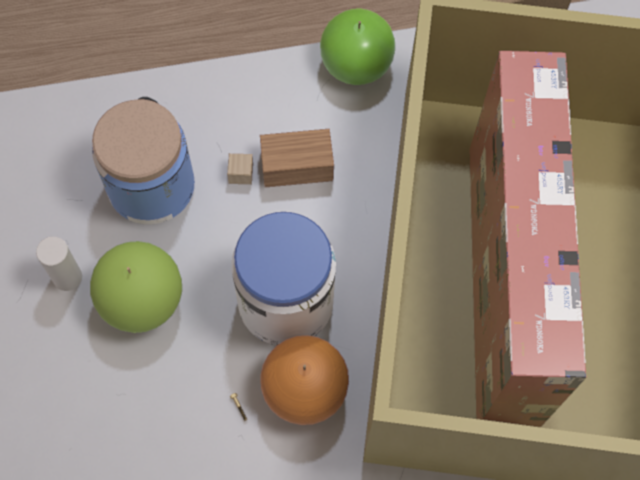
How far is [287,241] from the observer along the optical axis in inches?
36.13

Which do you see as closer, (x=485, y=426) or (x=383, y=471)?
(x=485, y=426)

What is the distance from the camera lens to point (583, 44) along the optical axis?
3.203 ft

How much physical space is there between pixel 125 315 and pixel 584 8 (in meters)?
0.58

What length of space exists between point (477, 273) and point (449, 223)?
7.2 centimetres

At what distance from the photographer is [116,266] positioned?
0.96 m

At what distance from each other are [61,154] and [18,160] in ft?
0.14

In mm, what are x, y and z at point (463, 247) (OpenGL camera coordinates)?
(137, -7, -1046)

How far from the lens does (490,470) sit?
0.93 meters

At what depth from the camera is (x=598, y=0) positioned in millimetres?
1155

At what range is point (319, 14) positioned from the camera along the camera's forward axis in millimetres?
1941

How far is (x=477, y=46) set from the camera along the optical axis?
1.00 metres

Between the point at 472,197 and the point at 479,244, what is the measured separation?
0.236ft

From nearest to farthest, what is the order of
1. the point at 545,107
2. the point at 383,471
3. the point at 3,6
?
1. the point at 545,107
2. the point at 383,471
3. the point at 3,6

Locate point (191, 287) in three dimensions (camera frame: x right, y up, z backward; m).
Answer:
(-0.121, -0.045, -1.031)

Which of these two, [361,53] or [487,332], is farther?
[361,53]

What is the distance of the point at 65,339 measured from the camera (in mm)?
1011
